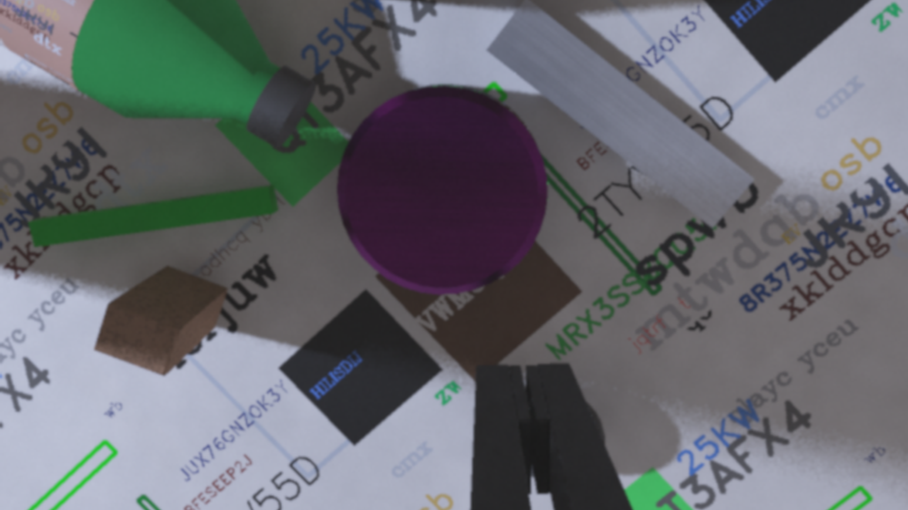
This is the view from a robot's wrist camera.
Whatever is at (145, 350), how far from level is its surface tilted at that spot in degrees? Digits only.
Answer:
0
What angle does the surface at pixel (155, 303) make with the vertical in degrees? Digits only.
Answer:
0
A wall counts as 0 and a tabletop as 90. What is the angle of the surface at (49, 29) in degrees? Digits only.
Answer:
69
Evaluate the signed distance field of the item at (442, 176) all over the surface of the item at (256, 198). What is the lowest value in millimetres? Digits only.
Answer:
34
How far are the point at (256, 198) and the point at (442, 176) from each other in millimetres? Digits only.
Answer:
88
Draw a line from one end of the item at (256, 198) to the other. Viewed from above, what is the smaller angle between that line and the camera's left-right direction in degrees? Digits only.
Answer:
9
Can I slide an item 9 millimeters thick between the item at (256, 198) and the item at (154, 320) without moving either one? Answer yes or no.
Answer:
yes
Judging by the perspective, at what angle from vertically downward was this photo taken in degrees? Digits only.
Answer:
14
